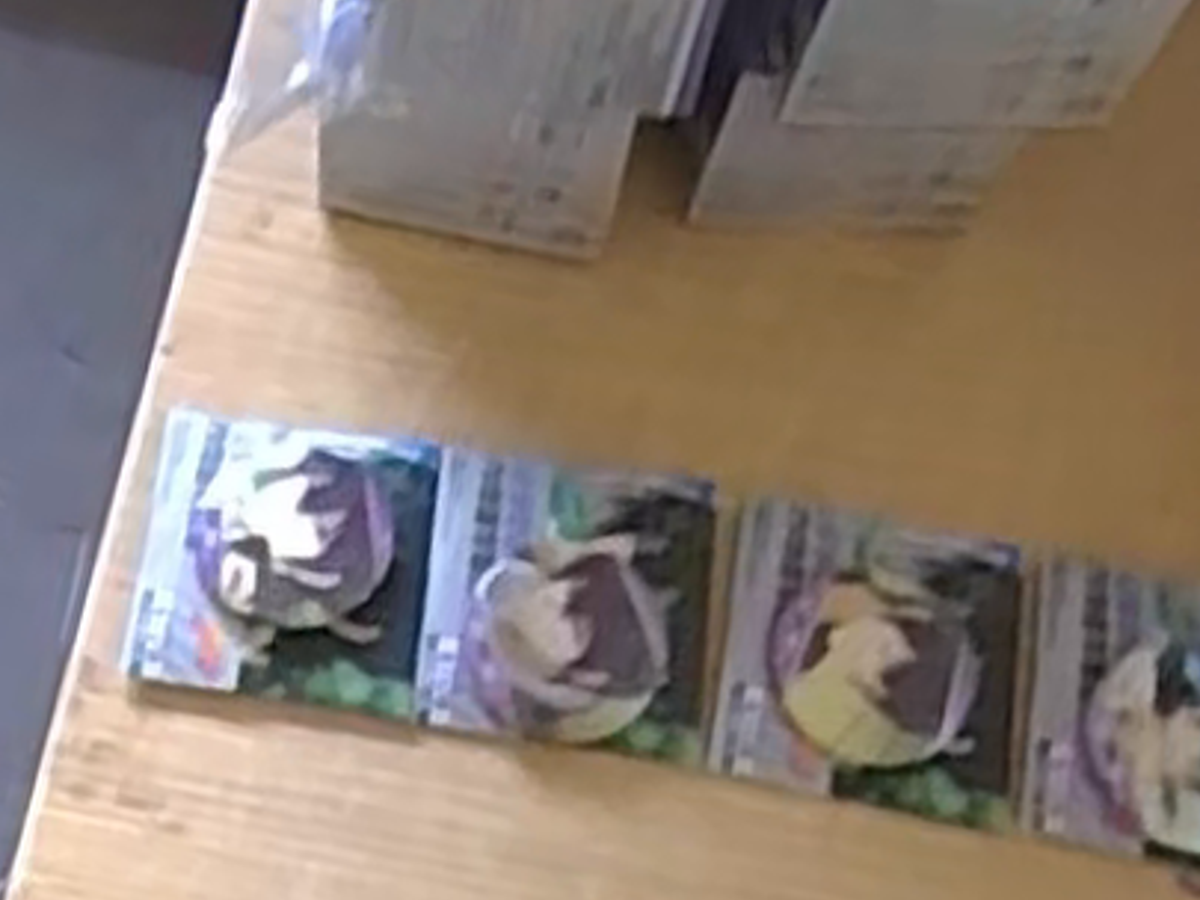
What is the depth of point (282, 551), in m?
0.60
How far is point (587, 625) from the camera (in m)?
0.60
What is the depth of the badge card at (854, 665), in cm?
60.4
